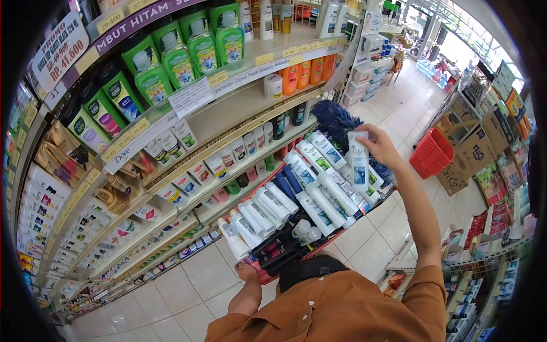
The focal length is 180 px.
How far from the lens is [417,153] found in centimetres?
130.1

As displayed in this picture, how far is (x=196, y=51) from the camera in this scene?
0.287m

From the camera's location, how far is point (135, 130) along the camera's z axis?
0.291 m

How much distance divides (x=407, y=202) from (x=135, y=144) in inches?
25.14

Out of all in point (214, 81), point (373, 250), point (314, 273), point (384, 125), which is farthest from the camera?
point (384, 125)

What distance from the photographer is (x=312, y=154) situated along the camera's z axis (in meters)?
0.579

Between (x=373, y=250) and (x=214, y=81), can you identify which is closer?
(x=214, y=81)

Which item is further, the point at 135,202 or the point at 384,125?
the point at 384,125

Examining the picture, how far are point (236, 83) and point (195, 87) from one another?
11.1 centimetres

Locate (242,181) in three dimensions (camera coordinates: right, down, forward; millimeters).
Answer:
(-164, 43, 909)

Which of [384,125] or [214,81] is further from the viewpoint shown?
[384,125]

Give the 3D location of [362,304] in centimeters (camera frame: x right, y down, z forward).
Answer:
(14.9, 21.8, 20.2)

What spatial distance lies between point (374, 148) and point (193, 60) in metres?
0.463

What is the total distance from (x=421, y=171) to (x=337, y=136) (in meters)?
1.499

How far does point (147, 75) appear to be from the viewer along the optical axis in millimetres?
221

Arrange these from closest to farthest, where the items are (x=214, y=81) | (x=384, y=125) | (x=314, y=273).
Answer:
(x=214, y=81) → (x=314, y=273) → (x=384, y=125)

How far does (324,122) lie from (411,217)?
0.446 meters

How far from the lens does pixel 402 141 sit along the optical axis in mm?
1595

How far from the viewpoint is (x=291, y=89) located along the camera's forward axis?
590mm

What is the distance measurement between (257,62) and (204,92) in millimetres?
154

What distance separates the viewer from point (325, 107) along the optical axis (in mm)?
596

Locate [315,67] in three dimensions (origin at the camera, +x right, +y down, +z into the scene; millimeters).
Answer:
(163, -407, 573)

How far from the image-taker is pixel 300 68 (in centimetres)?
53.8
